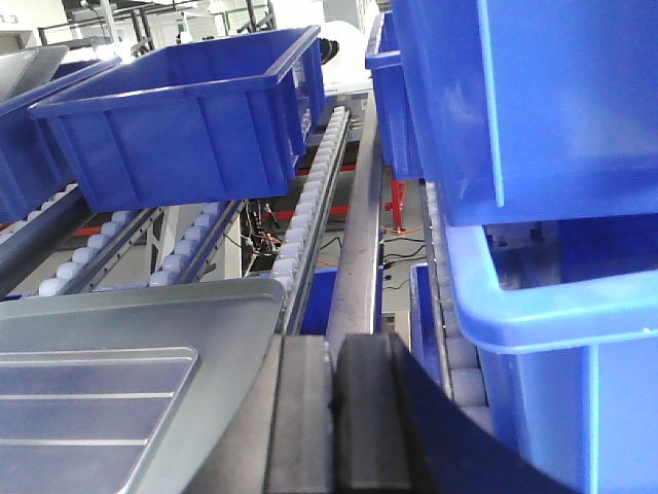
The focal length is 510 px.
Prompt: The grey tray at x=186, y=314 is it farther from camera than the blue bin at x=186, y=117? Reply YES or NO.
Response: NO

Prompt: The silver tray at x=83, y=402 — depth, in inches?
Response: ~16.5 in

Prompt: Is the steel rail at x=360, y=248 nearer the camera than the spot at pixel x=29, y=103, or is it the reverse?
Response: the steel rail at x=360, y=248

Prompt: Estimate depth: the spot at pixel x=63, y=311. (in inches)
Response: ~21.6 in

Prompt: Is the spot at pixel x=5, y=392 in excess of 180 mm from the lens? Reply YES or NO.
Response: YES

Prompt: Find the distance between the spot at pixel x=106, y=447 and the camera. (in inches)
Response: ~14.6 in

